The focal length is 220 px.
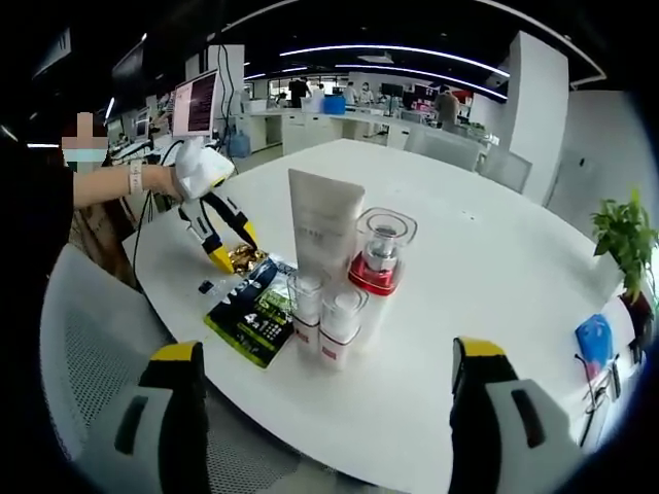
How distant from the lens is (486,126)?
11.145 feet

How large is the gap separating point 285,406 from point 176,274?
0.279 m

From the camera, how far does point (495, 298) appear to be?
11.01 inches

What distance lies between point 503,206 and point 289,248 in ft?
2.424

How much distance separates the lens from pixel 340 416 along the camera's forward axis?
6.61 inches

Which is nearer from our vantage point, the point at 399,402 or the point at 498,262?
the point at 399,402

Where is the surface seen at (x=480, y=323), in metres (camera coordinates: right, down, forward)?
(0.223, 0.112, 0.246)

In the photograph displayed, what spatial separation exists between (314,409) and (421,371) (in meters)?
0.127

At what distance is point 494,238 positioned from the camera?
16.51 inches

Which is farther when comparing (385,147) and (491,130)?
(491,130)

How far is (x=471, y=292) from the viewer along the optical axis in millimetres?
293

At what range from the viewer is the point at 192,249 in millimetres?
357

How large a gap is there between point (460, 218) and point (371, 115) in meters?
2.876

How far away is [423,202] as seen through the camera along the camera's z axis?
53.5cm

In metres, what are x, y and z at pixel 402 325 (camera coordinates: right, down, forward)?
(0.095, 0.101, 0.254)

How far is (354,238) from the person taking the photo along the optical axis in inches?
5.97

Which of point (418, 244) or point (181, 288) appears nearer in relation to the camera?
point (181, 288)
